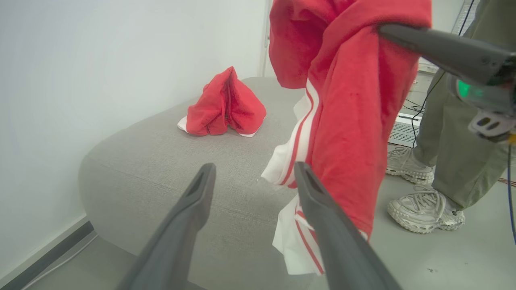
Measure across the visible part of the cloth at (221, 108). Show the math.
Physical size ≈ 14.2 cm
Edge pixels: (202, 94), (254, 134)
Size in the image = √((254 - 202)² + (134 - 94)²) = 66 px
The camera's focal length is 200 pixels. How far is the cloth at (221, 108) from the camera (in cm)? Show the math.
Distance from the camera = focal length × physical size / size in the image = 200 × 14.2 / 66 = 43.0 cm
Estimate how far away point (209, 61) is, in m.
0.968
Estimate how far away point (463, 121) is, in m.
0.518
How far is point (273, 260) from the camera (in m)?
0.302
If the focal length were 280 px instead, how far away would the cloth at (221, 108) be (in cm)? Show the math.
Distance from the camera = focal length × physical size / size in the image = 280 × 14.2 / 66 = 60.2 cm
